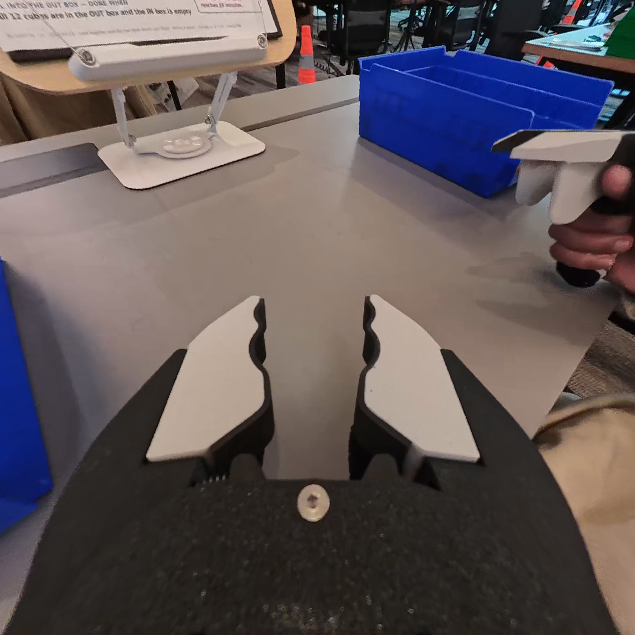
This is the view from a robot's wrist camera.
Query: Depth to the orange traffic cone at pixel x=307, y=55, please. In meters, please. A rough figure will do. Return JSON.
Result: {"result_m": 1.49}
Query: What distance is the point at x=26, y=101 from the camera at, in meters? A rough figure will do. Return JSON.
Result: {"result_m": 1.05}
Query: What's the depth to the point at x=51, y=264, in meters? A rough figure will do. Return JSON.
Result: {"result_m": 0.27}
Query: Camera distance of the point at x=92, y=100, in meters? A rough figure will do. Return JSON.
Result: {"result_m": 1.24}
